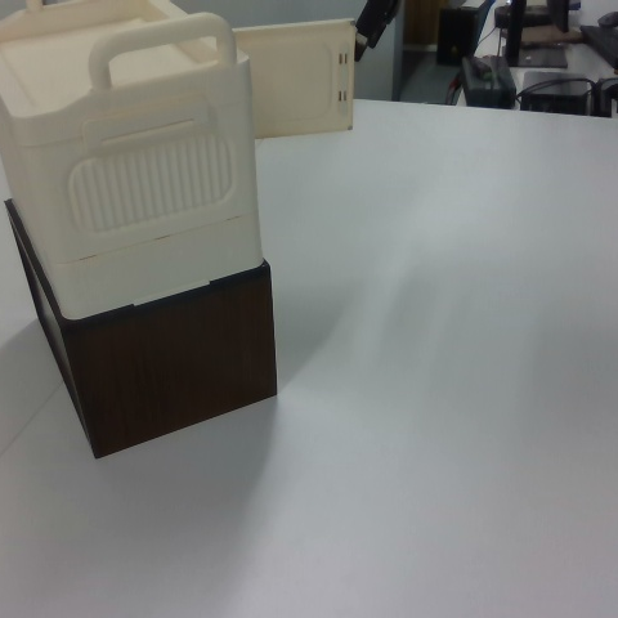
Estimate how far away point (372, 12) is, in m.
1.035
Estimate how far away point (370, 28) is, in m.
1.046
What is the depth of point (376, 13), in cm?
103.5
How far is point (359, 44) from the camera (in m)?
1.076
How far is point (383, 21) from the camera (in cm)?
106.4
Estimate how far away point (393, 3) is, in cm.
106.9
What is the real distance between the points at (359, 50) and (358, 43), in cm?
1.0
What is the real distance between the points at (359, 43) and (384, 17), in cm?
4.6
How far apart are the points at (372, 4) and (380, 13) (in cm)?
1.5
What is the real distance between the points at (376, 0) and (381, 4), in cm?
0.8
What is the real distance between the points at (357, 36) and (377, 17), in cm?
4.5
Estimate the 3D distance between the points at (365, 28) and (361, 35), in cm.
2.3
